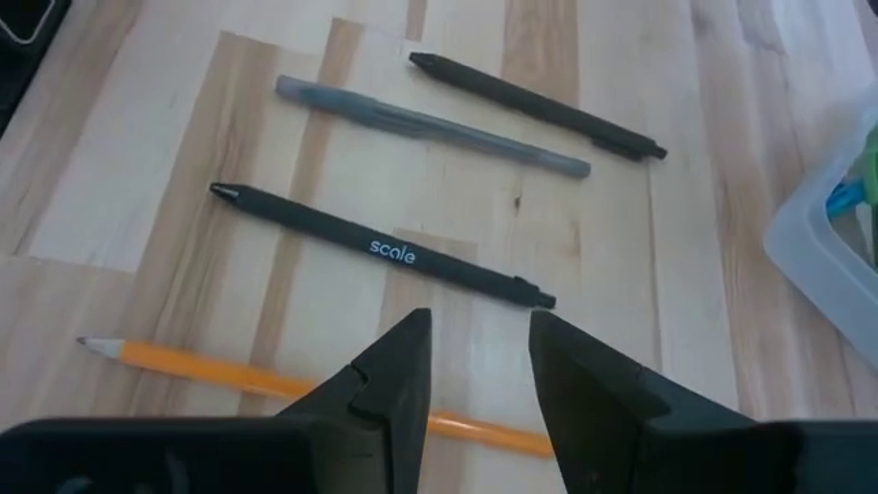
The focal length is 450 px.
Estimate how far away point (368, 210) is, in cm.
18.6
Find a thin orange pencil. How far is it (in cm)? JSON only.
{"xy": [139, 354], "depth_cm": 14.3}
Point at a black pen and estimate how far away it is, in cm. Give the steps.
Location: (272, 207)
Edges: (210, 187), (554, 303)
Size in the image = sqrt((554 - 210)^2 + (303 - 187)^2) = 363 px
Physical size: about 14.5 cm
Distance = focal length * physical size / size in the image = 450 * 14.5 / 363 = 18.0 cm
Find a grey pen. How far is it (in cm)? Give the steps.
Location: (361, 109)
Edges: (276, 84), (586, 176)
Size in the image = sqrt((586 - 276)^2 + (176 - 84)^2) = 323 px
Physical size: about 15.1 cm
Distance = focal length * physical size / size in the image = 450 * 15.1 / 323 = 21.0 cm
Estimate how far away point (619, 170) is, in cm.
23.4
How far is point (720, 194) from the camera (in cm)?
25.1
